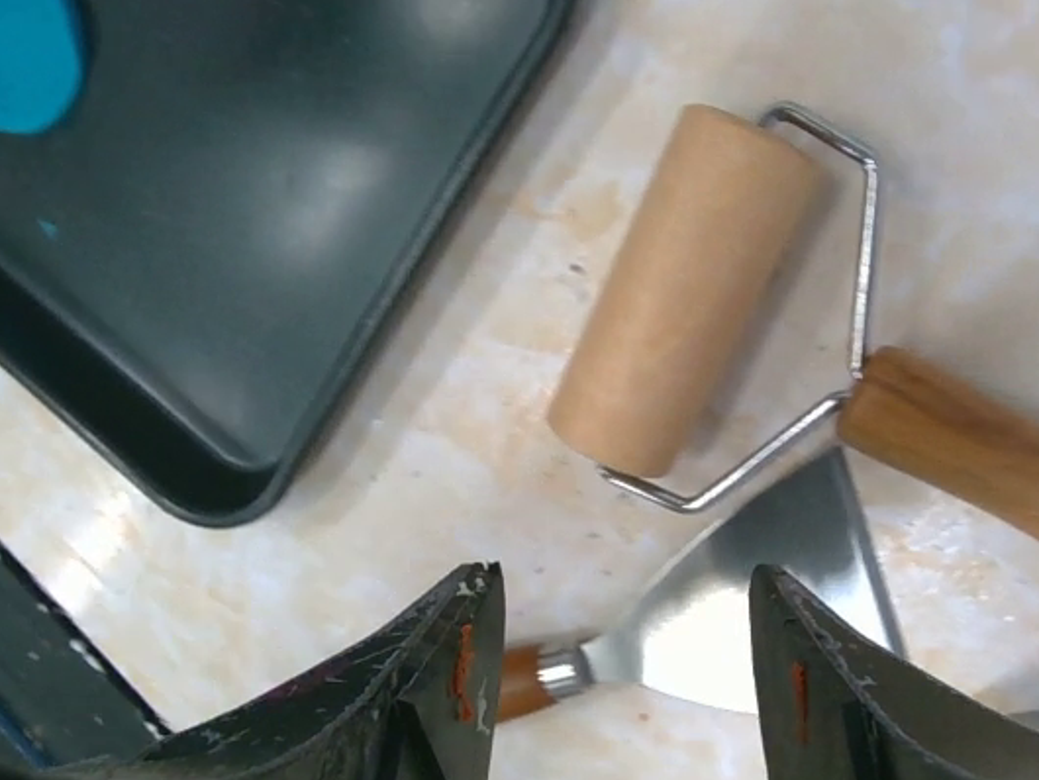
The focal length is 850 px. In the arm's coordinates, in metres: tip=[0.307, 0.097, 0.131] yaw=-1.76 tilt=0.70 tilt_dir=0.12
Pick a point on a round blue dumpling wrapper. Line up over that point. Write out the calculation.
Round blue dumpling wrapper: at (4, 36)
Where the gripper would land: (723, 458)
Offset right in the image ≈ -0.256 m
Offset up in the image ≈ 0.137 m
Image right, in the arm's axes = (cos(yaw), sin(yaw)) = (cos(-1.76), sin(-1.76)) = (-0.188, -0.982)
Image up, in the arm's axes = (-sin(yaw), cos(yaw)) = (0.982, -0.188)
Move = offset right * image right + offset up * image up = -0.256 * (-0.188, -0.982) + 0.137 * (0.982, -0.188) = (0.183, 0.226) m
New position = tip + move = (0.307, 0.097) + (0.183, 0.226) = (0.490, 0.323) m
Length of the move = sqrt(0.183^2 + 0.226^2) = 0.291 m
Lined up before the move (within 0.02 m)? 0.291 >= 0.02, so no
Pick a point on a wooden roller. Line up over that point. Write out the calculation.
Wooden roller: at (732, 189)
Where the gripper would land: (723, 458)
Offset right in the image ≈ 0.007 m
Offset up in the image ≈ 0.075 m
Image right, in the arm's axes = (cos(yaw), sin(yaw)) = (cos(-1.76), sin(-1.76)) = (-0.188, -0.982)
Image up, in the arm's axes = (-sin(yaw), cos(yaw)) = (0.982, -0.188)
Move = offset right * image right + offset up * image up = 0.007 * (-0.188, -0.982) + 0.075 * (0.982, -0.188) = (0.072, -0.021) m
New position = tip + move = (0.307, 0.097) + (0.072, -0.021) = (0.379, 0.076) m
Length of the move = sqrt(0.072^2 + (-0.021)^2) = 0.075 m
Lined up before the move (within 0.02 m)? 0.075 >= 0.02, so no
